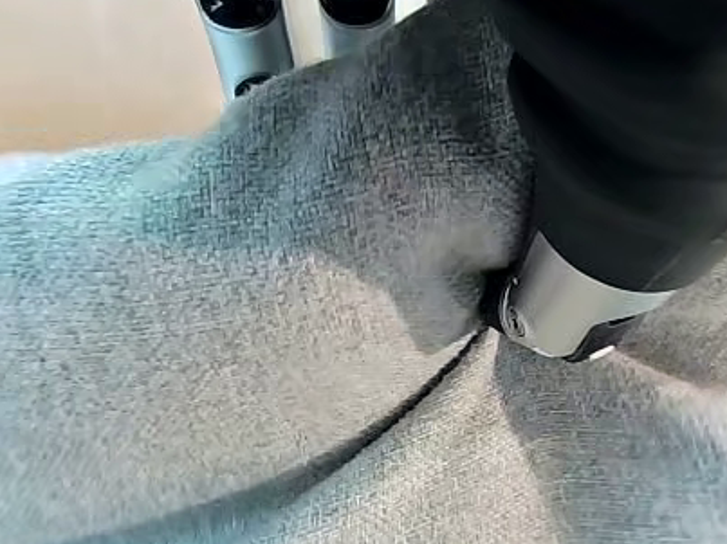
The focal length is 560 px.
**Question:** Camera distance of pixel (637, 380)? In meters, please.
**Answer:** About 0.093 m from the camera.

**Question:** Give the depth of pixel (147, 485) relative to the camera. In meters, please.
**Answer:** The depth is 0.088 m.

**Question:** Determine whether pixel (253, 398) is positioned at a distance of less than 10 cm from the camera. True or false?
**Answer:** True

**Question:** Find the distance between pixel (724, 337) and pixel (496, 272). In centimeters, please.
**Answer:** Roughly 3.9 cm.

